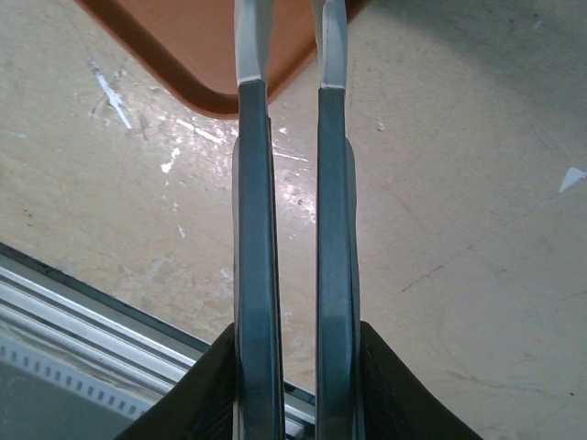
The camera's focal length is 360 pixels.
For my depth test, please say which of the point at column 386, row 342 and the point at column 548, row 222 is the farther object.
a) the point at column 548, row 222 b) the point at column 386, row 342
b
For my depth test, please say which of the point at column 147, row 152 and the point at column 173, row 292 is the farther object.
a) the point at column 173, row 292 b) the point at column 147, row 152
a
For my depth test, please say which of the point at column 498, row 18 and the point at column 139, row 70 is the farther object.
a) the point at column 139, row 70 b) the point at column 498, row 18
a
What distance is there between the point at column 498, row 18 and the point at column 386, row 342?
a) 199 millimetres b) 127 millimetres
a
